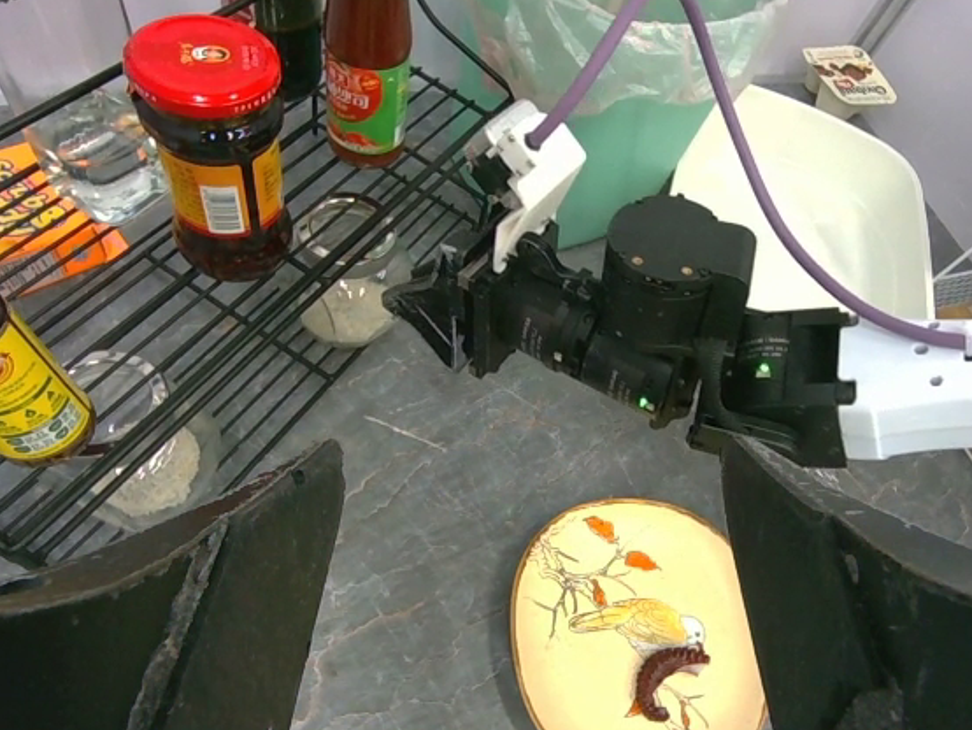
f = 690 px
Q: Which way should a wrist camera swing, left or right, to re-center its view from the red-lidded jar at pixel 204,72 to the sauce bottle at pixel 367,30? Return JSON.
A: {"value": "right"}
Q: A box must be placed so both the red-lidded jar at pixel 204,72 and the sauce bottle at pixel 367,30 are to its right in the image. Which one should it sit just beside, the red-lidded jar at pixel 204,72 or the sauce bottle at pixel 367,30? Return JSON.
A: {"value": "the red-lidded jar"}
